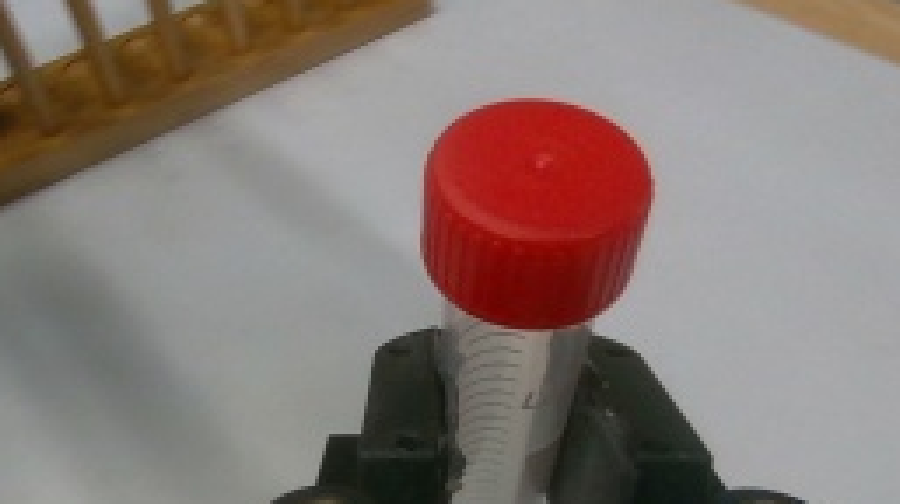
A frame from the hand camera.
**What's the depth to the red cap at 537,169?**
The red cap at 537,169 sits about 2 in away.

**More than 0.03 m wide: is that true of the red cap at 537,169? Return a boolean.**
False

